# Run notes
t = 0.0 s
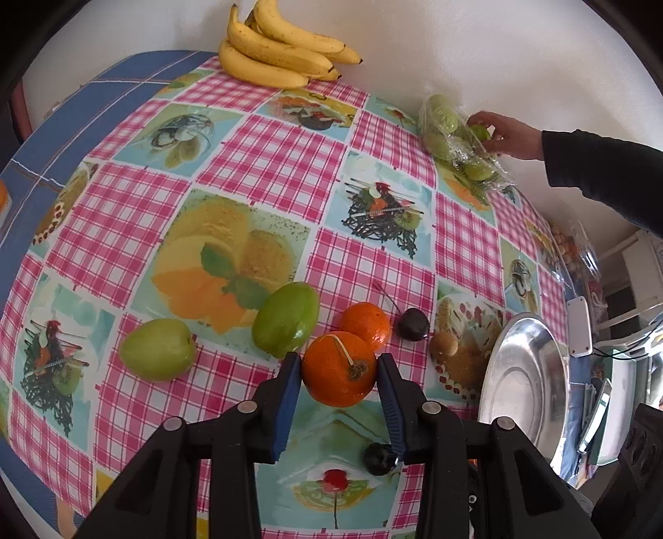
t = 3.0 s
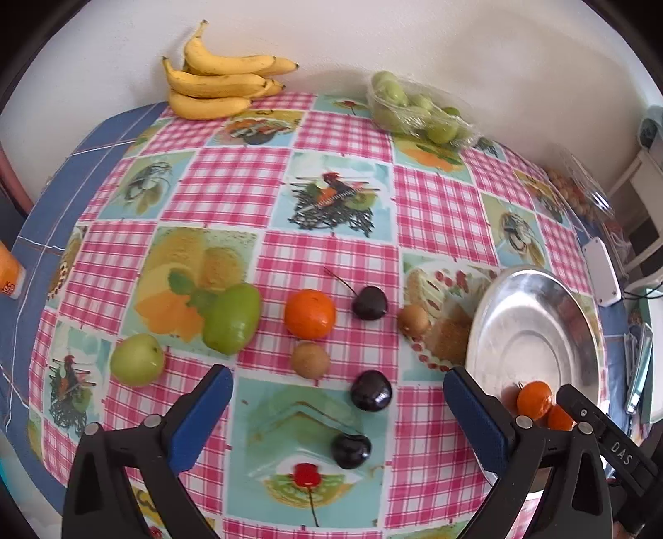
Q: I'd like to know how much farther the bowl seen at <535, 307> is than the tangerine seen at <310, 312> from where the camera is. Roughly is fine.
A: 2 inches
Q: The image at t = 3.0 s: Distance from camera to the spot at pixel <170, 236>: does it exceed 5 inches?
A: yes
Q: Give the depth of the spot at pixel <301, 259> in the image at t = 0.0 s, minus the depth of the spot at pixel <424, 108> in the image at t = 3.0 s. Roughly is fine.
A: -5 inches
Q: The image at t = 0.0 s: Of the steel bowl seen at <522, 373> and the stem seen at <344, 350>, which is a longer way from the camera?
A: the steel bowl
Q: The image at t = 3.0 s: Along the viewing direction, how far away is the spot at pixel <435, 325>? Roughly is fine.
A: 8 inches
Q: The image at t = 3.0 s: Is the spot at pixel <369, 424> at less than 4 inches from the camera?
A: no
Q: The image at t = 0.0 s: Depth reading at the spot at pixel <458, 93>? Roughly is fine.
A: 12 inches
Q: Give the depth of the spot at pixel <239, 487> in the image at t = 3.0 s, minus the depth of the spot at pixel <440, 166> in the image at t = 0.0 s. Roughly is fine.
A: -7 inches
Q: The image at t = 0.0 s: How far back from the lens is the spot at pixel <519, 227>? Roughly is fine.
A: 14 inches
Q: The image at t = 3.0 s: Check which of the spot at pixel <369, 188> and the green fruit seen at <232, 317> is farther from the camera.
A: the spot at pixel <369, 188>
